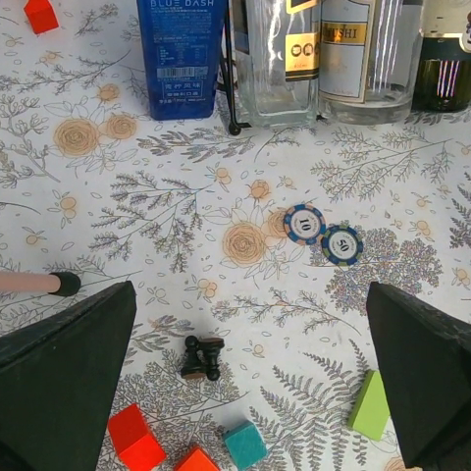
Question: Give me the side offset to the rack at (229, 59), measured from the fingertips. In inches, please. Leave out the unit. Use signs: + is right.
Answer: -0.9

